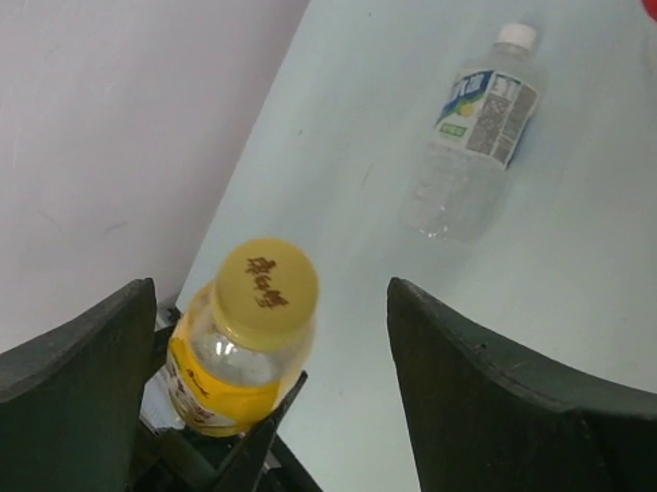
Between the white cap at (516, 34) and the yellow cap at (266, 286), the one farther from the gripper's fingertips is the white cap.
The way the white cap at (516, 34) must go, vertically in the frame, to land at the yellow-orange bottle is down.
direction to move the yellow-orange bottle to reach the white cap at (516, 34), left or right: right
